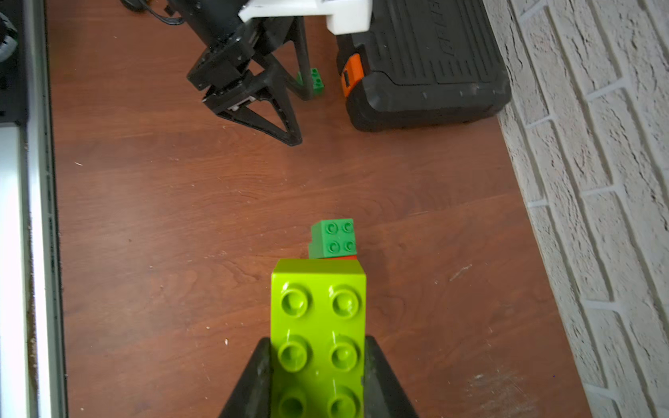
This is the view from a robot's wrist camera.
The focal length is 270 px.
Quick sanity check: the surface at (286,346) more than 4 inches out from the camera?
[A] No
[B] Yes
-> [A] No
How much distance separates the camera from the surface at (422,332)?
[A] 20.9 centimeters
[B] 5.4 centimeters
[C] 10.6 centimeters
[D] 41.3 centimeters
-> [D] 41.3 centimeters
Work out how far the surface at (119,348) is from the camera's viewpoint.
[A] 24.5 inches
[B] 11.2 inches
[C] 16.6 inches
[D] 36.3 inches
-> [B] 11.2 inches
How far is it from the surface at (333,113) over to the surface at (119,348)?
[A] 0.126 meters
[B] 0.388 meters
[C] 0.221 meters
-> [B] 0.388 meters
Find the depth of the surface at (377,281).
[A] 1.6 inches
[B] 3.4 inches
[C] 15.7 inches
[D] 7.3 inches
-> [C] 15.7 inches
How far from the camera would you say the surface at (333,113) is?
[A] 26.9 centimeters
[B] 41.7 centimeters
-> [B] 41.7 centimeters
